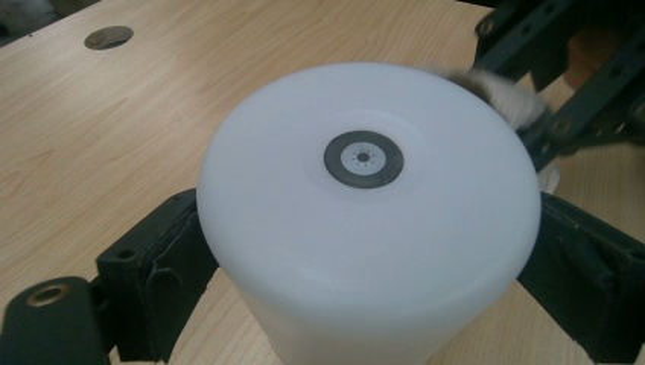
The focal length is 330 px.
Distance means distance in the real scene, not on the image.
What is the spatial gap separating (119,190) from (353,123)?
20.9 cm

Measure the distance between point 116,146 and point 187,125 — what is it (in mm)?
55

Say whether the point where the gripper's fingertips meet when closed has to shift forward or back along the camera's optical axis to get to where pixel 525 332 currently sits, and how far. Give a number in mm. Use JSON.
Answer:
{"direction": "forward", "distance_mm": 55}

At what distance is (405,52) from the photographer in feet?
1.057

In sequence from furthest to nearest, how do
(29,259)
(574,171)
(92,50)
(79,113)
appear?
(92,50) > (79,113) > (574,171) > (29,259)

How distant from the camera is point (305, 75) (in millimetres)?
87

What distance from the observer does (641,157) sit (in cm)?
23.8

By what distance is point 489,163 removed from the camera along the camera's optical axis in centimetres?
6.8

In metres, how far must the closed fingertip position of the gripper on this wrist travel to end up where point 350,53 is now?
0.248

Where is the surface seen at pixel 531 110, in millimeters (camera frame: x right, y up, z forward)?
(77, 26, 119)

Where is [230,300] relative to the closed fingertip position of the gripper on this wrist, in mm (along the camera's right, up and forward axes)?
(-60, -58, 66)

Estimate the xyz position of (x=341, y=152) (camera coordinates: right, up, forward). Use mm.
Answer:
(4, 6, 70)

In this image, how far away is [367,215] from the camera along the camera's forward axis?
0.061 m

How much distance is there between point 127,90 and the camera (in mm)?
292

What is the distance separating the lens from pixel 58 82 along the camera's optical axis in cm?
30.1

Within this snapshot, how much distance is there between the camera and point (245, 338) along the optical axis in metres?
0.167

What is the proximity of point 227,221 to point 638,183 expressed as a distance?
0.937 ft

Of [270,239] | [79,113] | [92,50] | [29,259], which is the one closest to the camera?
[270,239]

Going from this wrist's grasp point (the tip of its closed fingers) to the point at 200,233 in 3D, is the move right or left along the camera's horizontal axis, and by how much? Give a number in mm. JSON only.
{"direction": "left", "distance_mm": 39}

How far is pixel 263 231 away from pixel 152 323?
0.030 meters

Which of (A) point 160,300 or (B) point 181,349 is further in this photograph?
(B) point 181,349

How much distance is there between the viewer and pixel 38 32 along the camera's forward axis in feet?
1.171

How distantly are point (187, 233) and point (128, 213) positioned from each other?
169 millimetres

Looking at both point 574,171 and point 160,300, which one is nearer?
point 160,300

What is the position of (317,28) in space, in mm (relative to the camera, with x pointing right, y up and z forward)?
(-4, 165, 352)

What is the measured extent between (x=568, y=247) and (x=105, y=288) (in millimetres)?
93

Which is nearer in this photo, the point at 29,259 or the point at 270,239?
the point at 270,239
